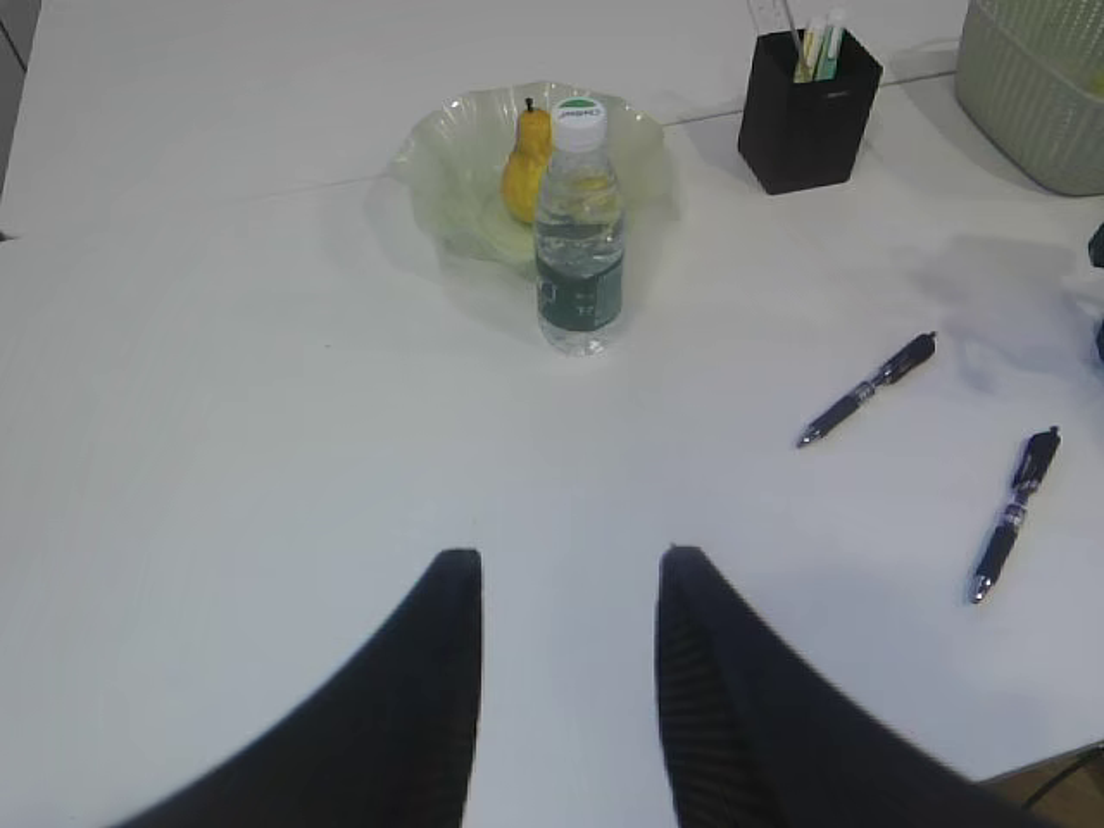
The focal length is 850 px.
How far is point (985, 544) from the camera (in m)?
0.501
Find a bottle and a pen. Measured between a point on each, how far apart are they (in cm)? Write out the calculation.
Bottle: pixel (580, 207), depth ≈ 51.0 cm
Pen: pixel (918, 352), depth ≈ 58.4 cm
Difference in the image plane ≈ 24.8 cm
Depth difference = 58.4 − 51.0 = 7.4 cm
Total distance = √(difference in the image plane² + depth difference²) = √(24.8² + 7.4²) = 25.9 cm
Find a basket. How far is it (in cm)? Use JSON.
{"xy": [1028, 85], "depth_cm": 67.8}
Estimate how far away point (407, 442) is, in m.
0.556
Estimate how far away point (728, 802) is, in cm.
7.9
